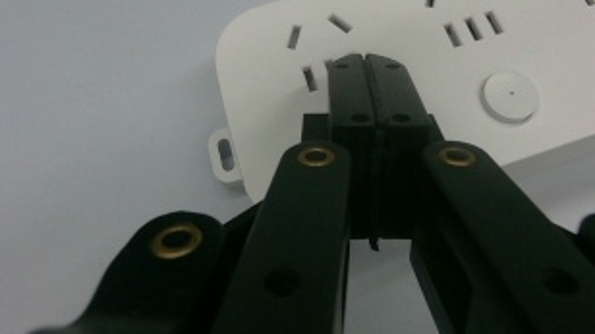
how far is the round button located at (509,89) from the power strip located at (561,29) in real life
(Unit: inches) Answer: 1
